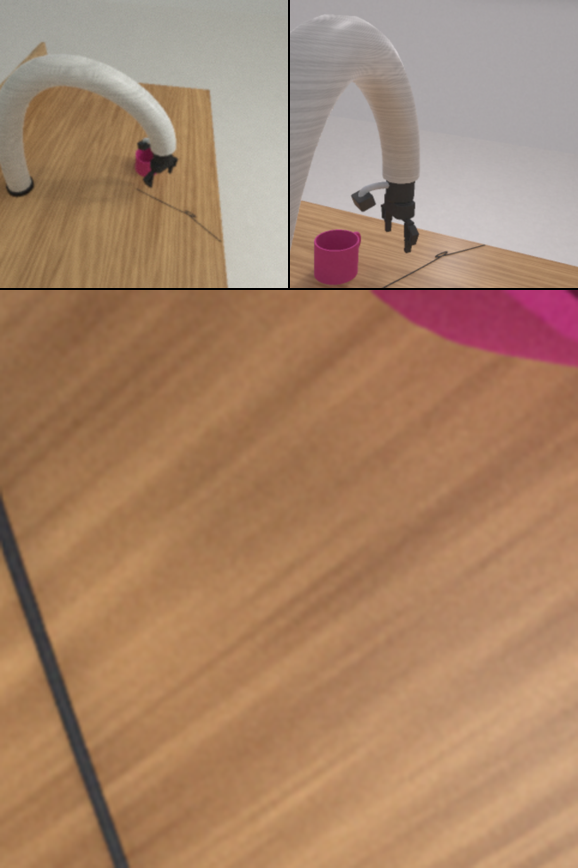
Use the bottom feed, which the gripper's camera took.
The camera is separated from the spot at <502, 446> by 170 millimeters.
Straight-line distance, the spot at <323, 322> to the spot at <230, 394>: 19 millimeters.
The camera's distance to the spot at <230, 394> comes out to 165 millimeters.
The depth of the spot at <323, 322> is 163 millimeters.
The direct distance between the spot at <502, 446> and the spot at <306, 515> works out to 36 millimeters.
